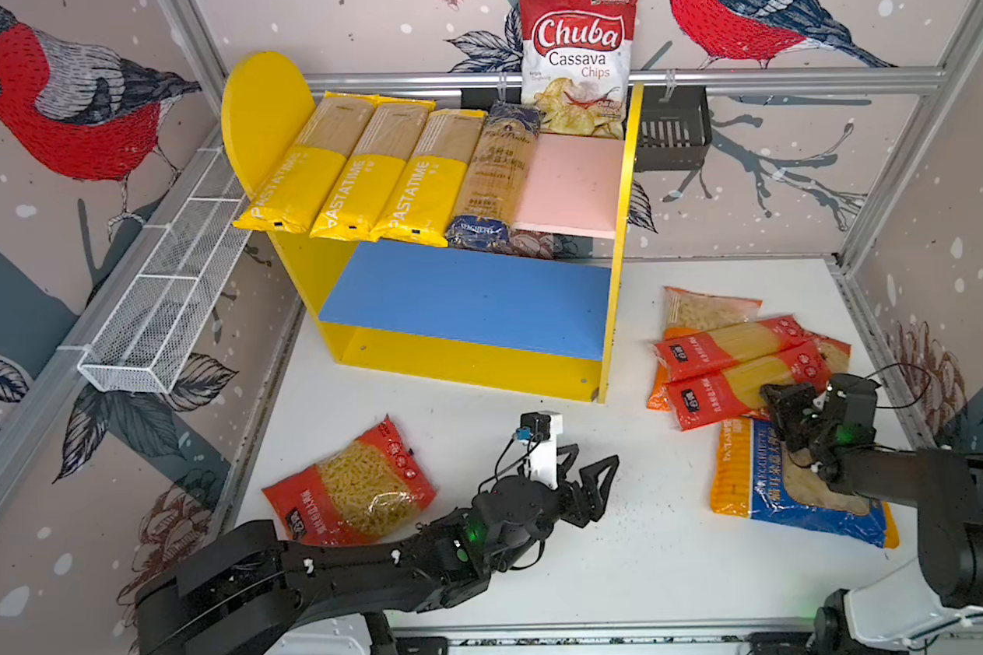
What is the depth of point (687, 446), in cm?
94.1
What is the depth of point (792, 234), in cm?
122.8
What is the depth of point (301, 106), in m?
0.86
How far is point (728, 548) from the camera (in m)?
0.86
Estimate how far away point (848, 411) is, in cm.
74.2
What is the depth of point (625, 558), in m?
0.84
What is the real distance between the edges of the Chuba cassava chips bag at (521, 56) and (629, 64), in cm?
16.8
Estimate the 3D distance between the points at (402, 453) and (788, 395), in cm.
61.1
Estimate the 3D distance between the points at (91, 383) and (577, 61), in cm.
75.9
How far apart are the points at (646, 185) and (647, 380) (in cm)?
40.0
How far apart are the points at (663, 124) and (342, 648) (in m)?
0.87
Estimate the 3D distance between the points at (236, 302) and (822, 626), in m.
1.03
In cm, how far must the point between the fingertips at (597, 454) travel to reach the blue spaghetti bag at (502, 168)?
41.0
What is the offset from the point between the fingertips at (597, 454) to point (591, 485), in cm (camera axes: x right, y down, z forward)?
-1.5, 1.5, -9.2
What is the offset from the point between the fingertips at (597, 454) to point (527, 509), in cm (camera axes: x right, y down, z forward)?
-9.0, 1.2, -18.1
